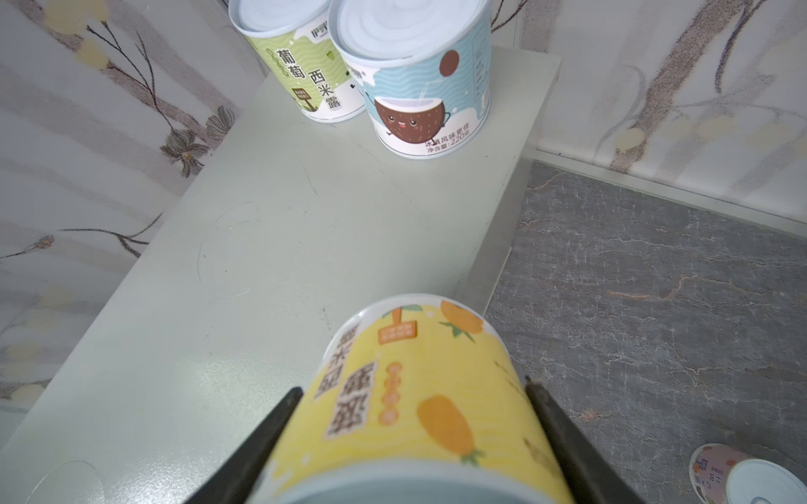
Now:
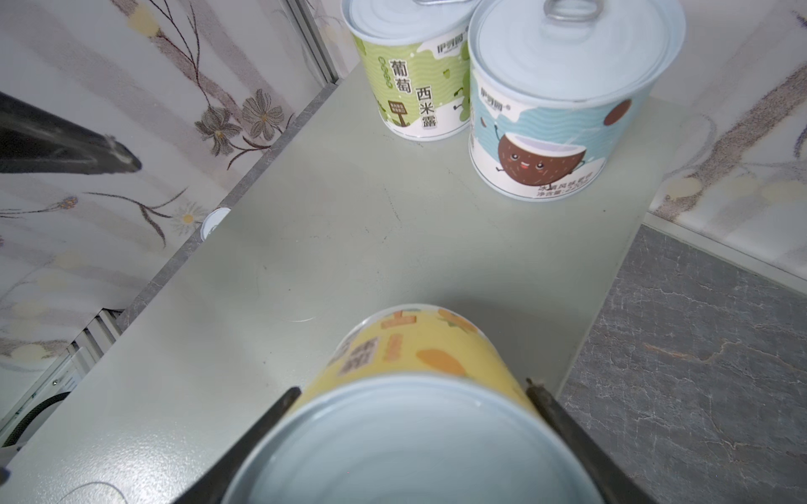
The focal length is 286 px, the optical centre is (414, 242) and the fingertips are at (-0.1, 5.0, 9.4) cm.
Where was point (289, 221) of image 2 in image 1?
[223, 212]
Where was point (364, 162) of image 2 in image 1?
[285, 149]
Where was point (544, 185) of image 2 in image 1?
[427, 140]
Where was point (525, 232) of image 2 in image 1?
[422, 186]
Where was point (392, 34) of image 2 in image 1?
[271, 27]
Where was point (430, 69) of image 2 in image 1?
[313, 53]
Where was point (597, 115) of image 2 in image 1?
[430, 68]
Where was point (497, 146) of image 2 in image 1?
[377, 111]
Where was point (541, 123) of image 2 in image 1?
[391, 83]
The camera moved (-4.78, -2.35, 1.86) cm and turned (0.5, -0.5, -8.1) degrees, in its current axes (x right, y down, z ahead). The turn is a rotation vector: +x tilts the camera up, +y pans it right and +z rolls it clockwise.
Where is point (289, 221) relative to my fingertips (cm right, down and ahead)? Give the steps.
Same point in image 1: (223, 212)
Lens distortion: small
Without the rotation = (223, 212) rotated by (-0.5, 0.5, 8.1) degrees = (233, 188)
Disparity in x = 233 − 289 = -56 px
Pixels from centre = 233 − 414 = -181 px
Depth = (focal length × move right − pixels from centre × move ahead) / disparity = (286 × (-4.78) − (-181) × 1.86) / (-56) = (-1367.08 − (-336.66)) / (-56) = -1030.42 / (-56) = 18.4 cm
Right of the camera = (x − centre x) × depth / focal length = (289 − 414) × 18.4 / 286 = -8.0 cm
Down from the camera = (y − centre y) × depth / focal length = (221 − 242) × 18.4 / 286 = -1.4 cm
Offset = (right, down, depth) − fingertips = (-8.0, -1.4, 18.4) − (-0.1, 5.0, 9.4) = (-7.9, -6.4, 9.0) cm
Between the fingers? no
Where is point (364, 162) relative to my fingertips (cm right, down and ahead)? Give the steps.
Same point in image 1: (285, 149)
Lens distortion: small
Without the rotation = (285, 149) rotated by (-0.5, 0.5, 8.1) degrees = (302, 135)
Disparity in x = 302 − 364 = -62 px
Pixels from centre = 302 − 414 = -112 px
Depth = (focal length × move right − pixels from centre × move ahead) / disparity = (286 × (-4.78) − (-112) × 1.86) / (-62) = (-1367.08 − (-208.32)) / (-62) = -1158.76 / (-62) = 18.7 cm
Right of the camera ≈ -3.3 cm
Down from the camera ≈ -4.9 cm
Offset = (right, down, depth) − fingertips = (-3.3, -4.9, 18.7) − (-0.1, 5.0, 9.4) = (-3.2, -9.9, 9.3) cm
Between the fingers? no
